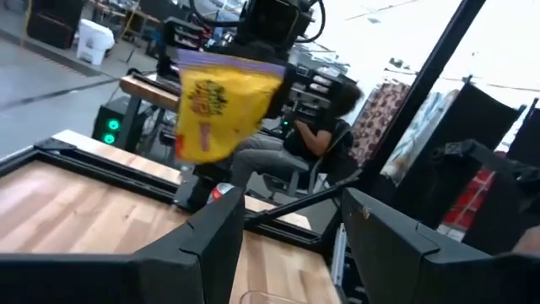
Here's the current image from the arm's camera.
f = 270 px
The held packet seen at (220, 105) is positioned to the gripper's left.
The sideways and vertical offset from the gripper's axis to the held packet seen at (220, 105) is 4.6 centimetres to the left and 2.3 centimetres up.
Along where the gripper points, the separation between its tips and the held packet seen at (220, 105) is 9.3 centimetres.
